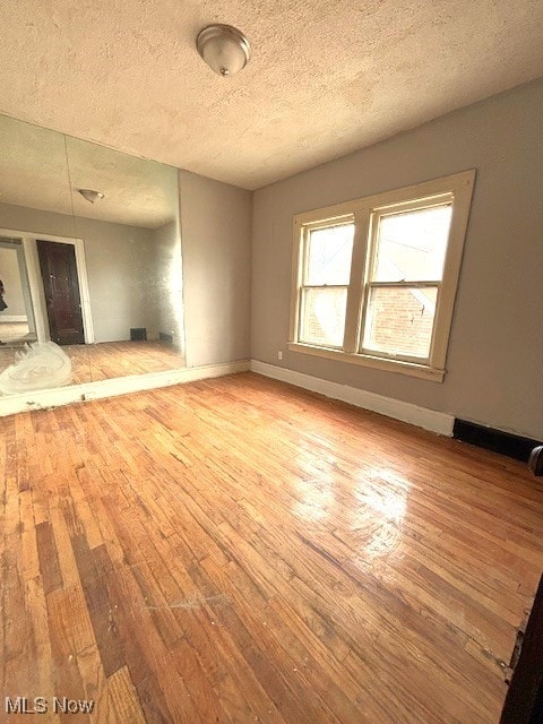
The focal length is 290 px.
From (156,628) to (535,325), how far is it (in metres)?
2.84

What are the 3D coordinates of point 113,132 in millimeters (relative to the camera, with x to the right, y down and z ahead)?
(-1482, -2151, 2680)

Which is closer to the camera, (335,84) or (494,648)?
(494,648)

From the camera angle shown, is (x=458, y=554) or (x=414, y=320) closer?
(x=458, y=554)

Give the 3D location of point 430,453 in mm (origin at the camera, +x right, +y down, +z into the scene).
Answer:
(1265, 725, 2271)

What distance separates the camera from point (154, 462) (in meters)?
2.06

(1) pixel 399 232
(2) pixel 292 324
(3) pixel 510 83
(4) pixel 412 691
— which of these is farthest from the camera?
(2) pixel 292 324

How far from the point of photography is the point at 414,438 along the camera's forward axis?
2516 mm

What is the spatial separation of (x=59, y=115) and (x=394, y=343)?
3.65 metres

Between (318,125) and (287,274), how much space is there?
1624 millimetres

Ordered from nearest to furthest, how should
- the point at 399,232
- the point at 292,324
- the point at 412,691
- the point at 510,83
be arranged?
the point at 412,691 → the point at 510,83 → the point at 399,232 → the point at 292,324

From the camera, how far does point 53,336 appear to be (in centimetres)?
304

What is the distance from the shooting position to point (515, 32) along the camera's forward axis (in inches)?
62.7

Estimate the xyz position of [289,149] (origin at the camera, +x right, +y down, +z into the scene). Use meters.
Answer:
(0.18, -2.20, 2.96)

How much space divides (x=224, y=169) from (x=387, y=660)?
427cm

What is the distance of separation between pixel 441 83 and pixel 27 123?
340cm

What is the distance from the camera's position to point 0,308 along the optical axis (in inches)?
109

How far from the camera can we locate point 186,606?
1.10m

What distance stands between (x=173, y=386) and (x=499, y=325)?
11.6 ft

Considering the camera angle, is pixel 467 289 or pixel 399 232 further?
pixel 399 232

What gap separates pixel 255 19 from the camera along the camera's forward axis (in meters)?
1.56

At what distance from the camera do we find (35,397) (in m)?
2.94

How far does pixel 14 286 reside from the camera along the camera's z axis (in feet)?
9.14
